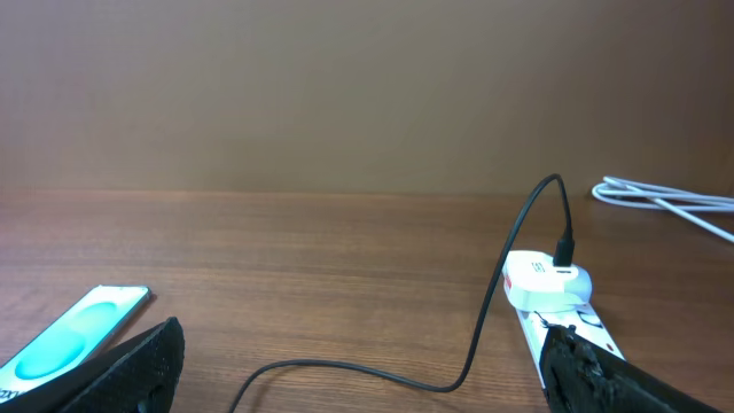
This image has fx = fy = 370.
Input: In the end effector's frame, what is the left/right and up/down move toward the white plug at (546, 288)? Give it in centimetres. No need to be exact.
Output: right 16 centimetres, then down 13 centimetres
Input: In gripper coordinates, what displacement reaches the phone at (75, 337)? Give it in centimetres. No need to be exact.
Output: left 27 centimetres, then down 18 centimetres, then forward 19 centimetres
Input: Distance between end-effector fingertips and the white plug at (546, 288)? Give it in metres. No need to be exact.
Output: 0.28 metres
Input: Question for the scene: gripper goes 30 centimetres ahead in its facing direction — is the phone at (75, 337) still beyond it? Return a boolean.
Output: false
